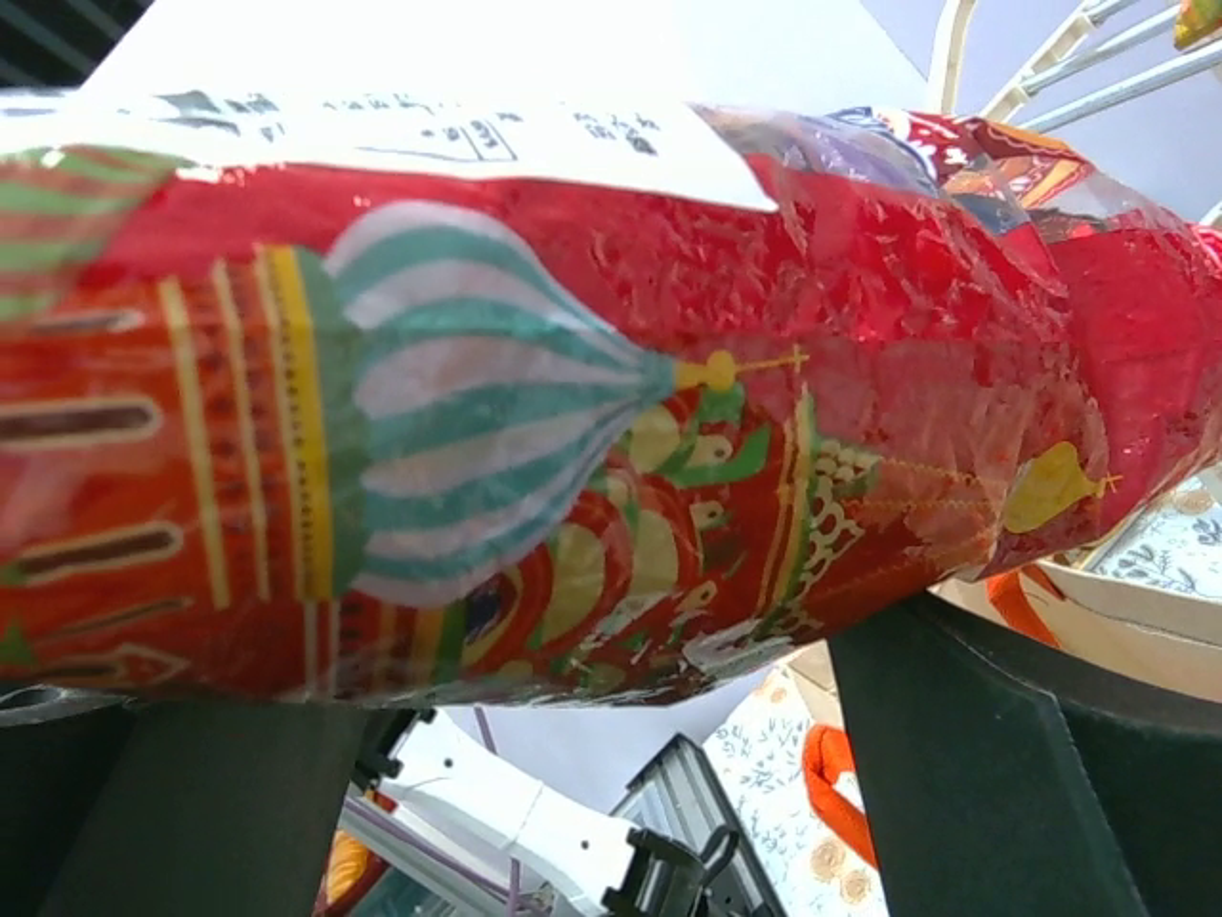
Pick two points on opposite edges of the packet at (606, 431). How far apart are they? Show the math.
Physical size ~ 6.5 cm
Edge pixels: (599, 701), (615, 95)
Size in the image = sqrt((615 - 599)**2 + (701 - 95)**2) = 606 px
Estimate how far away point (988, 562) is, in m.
0.100
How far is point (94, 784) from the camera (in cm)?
6.4
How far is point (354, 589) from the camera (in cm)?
6.2
